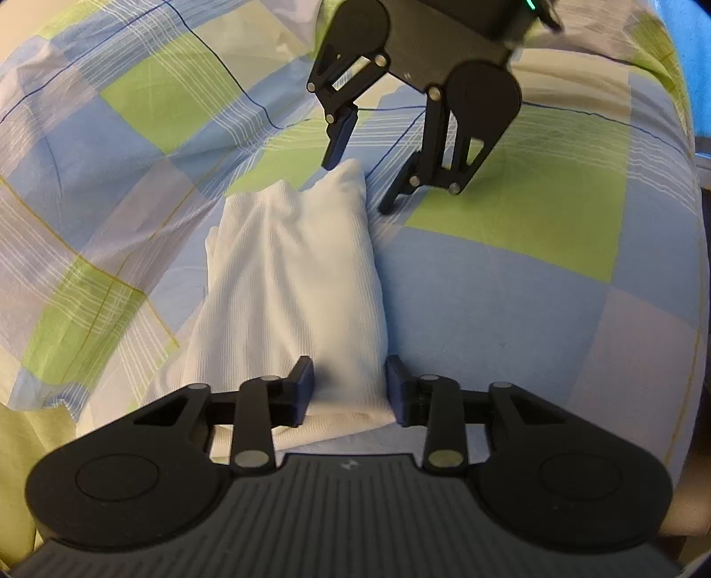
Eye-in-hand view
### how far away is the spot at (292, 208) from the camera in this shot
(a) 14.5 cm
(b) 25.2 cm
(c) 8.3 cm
b

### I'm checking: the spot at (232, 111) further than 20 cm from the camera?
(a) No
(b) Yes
b

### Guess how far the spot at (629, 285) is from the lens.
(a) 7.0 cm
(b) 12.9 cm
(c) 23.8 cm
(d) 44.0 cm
b

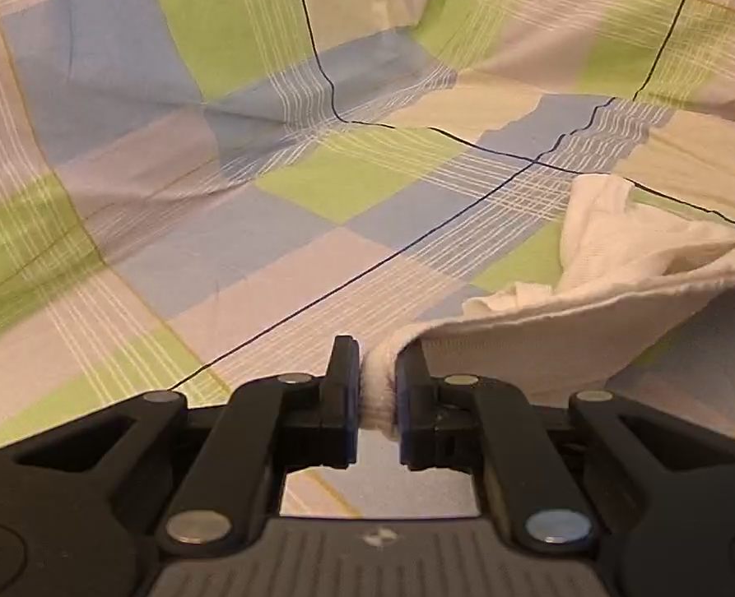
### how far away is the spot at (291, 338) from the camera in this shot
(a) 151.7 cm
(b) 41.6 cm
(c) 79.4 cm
b

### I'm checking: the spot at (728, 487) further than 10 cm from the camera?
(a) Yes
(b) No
b

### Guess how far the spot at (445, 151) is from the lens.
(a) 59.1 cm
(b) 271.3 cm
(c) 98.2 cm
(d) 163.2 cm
a

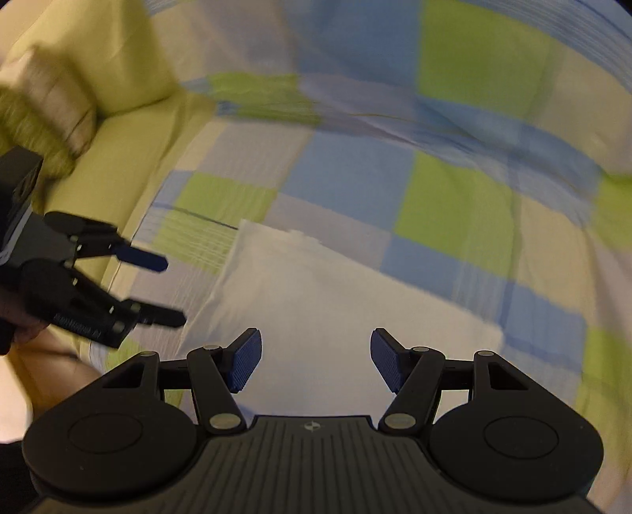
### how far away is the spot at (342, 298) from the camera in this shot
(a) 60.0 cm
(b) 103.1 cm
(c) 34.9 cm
c

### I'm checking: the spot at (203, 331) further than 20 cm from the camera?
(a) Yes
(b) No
a

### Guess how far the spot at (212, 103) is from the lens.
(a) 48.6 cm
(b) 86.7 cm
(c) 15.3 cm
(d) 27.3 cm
a

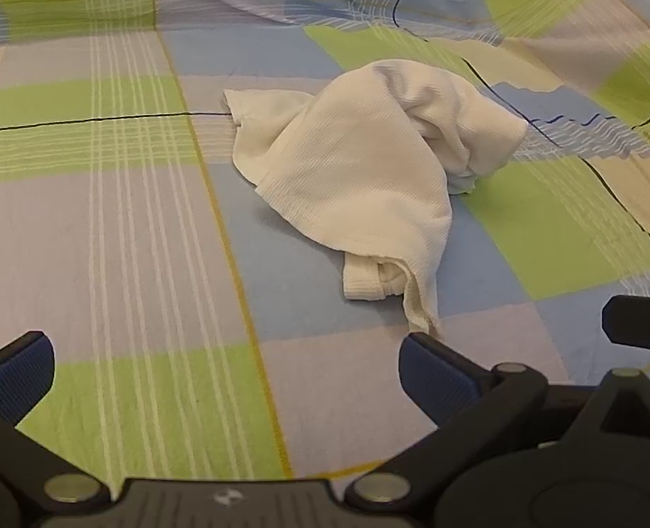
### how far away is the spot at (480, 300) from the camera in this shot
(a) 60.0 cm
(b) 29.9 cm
b

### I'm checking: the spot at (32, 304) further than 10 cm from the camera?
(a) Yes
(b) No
a

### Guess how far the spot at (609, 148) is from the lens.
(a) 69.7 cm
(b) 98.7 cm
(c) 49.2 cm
c

